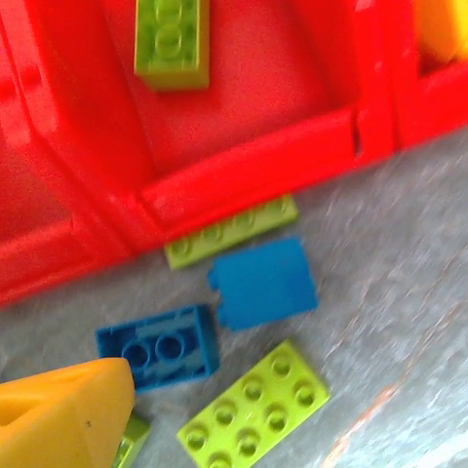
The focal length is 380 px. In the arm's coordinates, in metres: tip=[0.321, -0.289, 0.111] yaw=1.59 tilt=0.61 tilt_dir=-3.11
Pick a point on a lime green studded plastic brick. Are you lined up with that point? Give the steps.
Lime green studded plastic brick: pixel (281, 392)
Where the gripper would land if it went straight down: (301, 336)
Error right in the picture: about -0.009 m
Error up in the picture: about -0.021 m
Picture right, in the arm's axes = (cos(yaw), sin(yaw)) = (cos(1.59), sin(1.59)) = (-0.019, 1.000)
Picture up, in the arm's axes = (-sin(yaw), cos(yaw)) = (-1.000, -0.019)
Move = error right * picture right + error up * picture up = -0.009 * (-0.019, 1.000) + (-0.021) * (-1.000, -0.019) = (0.021, -0.009) m
Target = tip + move = (0.321, -0.289) + (0.021, -0.009) = (0.342, -0.298) m
Length of the move = sqrt(0.021^2 + (-0.009)^2) = 0.023 m
Lined up (within 0.02 m)? 0.023 >= 0.02, so no
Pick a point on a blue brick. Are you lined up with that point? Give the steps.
Blue brick: pixel (171, 348)
Where the gripper would land if it went straight down: (301, 336)
Error right in the picture: about -0.060 m
Error up in the picture: about -0.003 m
Picture right, in the arm's axes = (cos(yaw), sin(yaw)) = (cos(1.59), sin(1.59)) = (-0.019, 1.000)
Picture up, in the arm's axes = (-sin(yaw), cos(yaw)) = (-1.000, -0.019)
Move = error right * picture right + error up * picture up = -0.060 * (-0.019, 1.000) + (-0.003) * (-1.000, -0.019) = (0.004, -0.060) m
Target = tip + move = (0.321, -0.289) + (0.004, -0.060) = (0.325, -0.349) m
Length of the move = sqrt(0.004^2 + (-0.060)^2) = 0.060 m
Lined up (within 0.02 m)? 0.060 >= 0.02, so no
